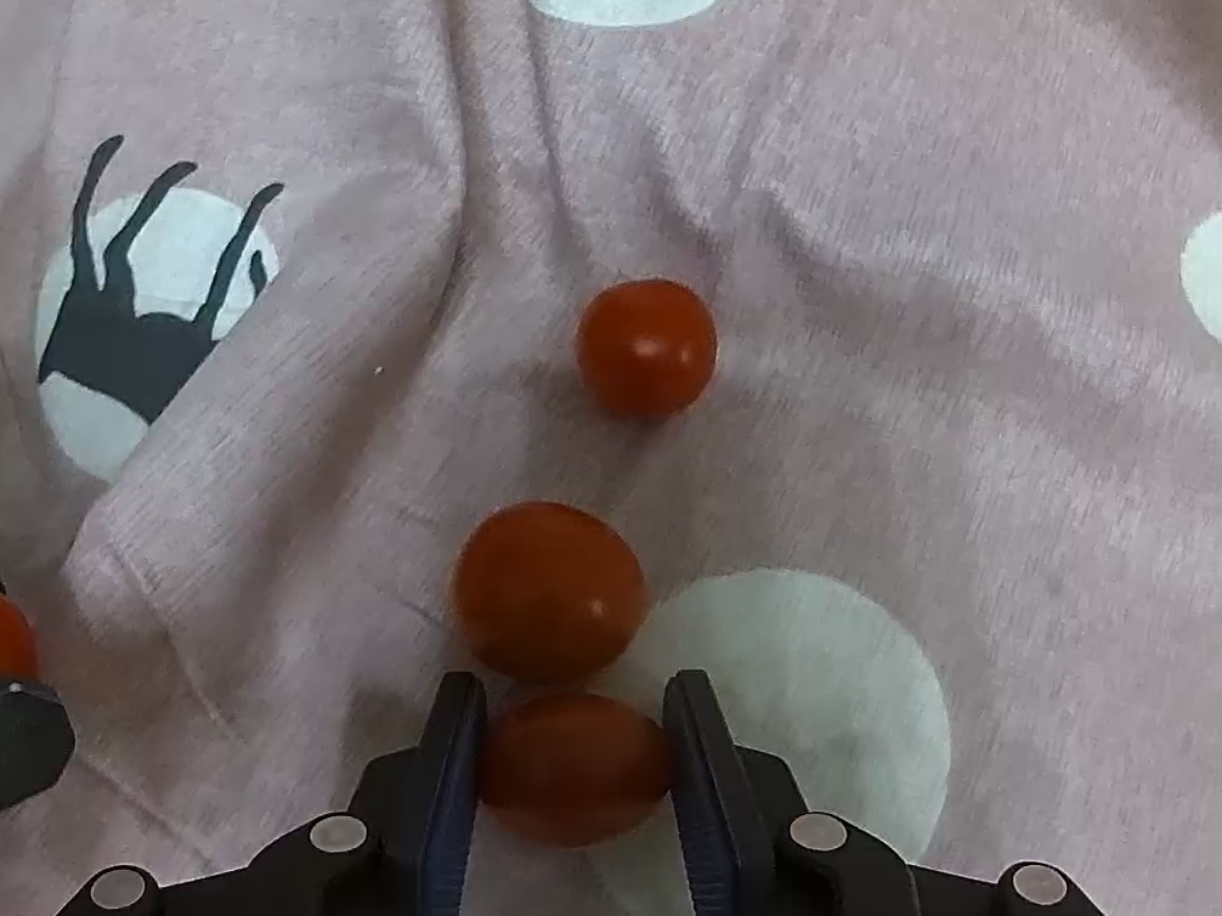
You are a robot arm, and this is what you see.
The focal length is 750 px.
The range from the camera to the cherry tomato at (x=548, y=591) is 4.6 inches.
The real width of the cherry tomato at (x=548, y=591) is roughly 1.2 inches.
